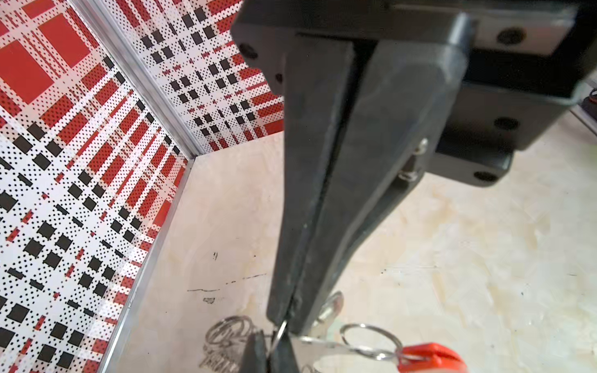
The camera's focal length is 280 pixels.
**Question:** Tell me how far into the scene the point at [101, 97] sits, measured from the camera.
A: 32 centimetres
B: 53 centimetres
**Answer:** B

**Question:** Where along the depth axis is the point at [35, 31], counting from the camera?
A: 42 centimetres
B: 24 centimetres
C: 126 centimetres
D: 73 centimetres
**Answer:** A

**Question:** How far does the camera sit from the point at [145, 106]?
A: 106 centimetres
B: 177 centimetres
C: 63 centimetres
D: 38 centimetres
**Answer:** C

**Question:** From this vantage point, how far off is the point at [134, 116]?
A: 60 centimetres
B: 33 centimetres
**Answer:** A

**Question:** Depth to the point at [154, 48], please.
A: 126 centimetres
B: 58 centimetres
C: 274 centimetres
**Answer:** B

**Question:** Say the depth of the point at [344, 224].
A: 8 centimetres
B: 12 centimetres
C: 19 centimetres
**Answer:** A

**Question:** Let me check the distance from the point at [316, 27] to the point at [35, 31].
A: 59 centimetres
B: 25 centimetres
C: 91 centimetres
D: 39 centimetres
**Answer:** A

